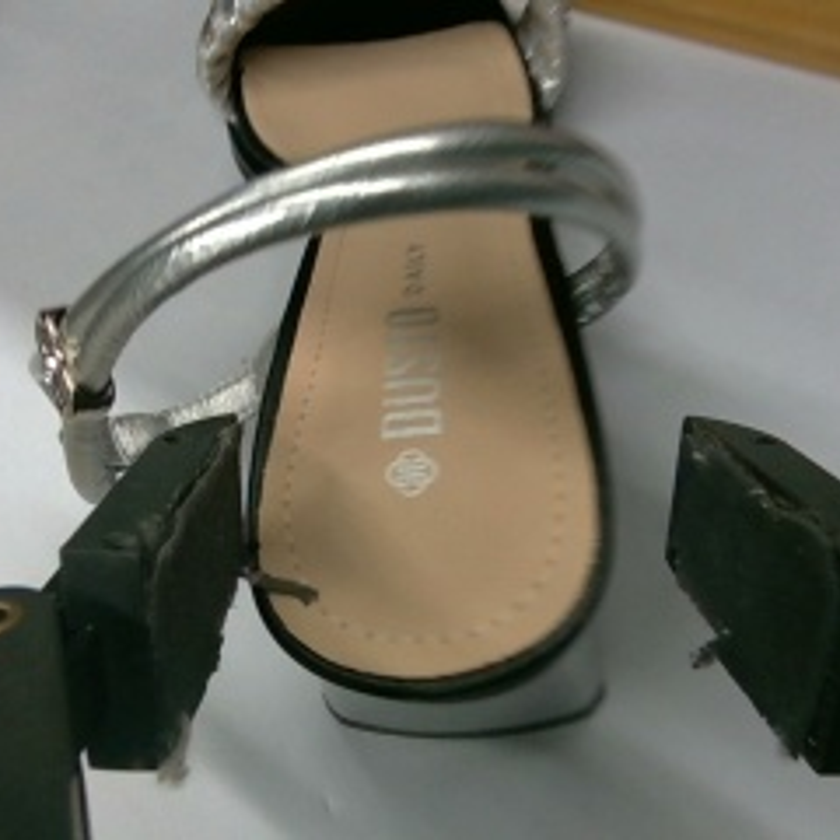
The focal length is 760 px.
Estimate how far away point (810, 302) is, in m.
0.171
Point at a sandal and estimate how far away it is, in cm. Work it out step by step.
Pixel: (432, 533)
Opposite edges: (308, 666), (346, 153)
Apparent size = sqrt((346 - 308)**2 + (666 - 153)**2) = 514 px
Physical size ~ 6.5 cm
Distance from the camera = focal length * physical size / apparent size = 760 * 6.5 / 514 = 9.6 cm
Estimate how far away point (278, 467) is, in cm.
11.6
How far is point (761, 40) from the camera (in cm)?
20.5
